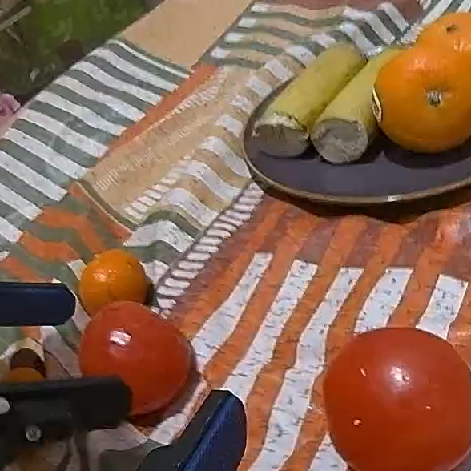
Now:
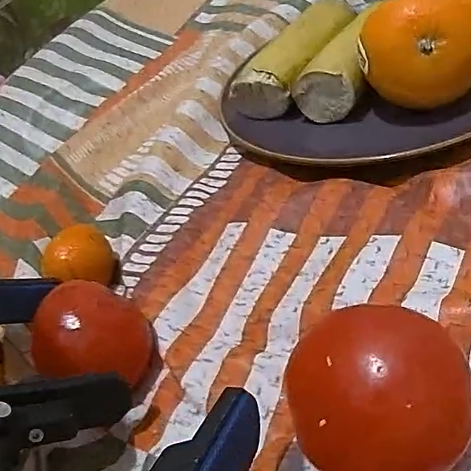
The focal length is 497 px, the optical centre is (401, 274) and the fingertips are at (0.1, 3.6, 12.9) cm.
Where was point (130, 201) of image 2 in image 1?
[161, 230]
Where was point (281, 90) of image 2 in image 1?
[301, 132]
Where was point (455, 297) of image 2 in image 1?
[460, 322]
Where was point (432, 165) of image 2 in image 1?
[438, 205]
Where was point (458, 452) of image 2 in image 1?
[464, 451]
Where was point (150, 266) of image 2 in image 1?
[184, 290]
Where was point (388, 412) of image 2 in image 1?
[410, 416]
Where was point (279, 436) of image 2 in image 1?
[309, 440]
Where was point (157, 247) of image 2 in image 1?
[189, 274]
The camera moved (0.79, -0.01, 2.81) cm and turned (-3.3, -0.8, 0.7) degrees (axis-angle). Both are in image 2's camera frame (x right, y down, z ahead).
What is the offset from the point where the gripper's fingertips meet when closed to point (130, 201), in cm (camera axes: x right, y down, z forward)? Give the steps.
Same point in image 1: (161, 230)
Lens distortion: too large to triangulate
Estimated depth ≈ 22.2 cm
Right of the camera ≈ -13.7 cm
Down from the camera ≈ -3.7 cm
Offset = (right, down, depth) − fingertips = (-13.7, -3.7, 22.2) − (0.1, 3.6, 12.9) = (-13.8, -7.3, 9.3) cm
Between the fingers? no
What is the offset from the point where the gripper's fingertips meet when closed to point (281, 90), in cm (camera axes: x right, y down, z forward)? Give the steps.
Same point in image 1: (301, 132)
Lens distortion: too large to triangulate
Estimated depth ≈ 25.0 cm
Right of the camera ≈ -6.5 cm
Down from the camera ≈ -10.0 cm
Offset = (right, down, depth) − fingertips = (-6.5, -10.0, 25.0) − (0.1, 3.6, 12.9) = (-6.6, -13.6, 12.1) cm
Between the fingers? no
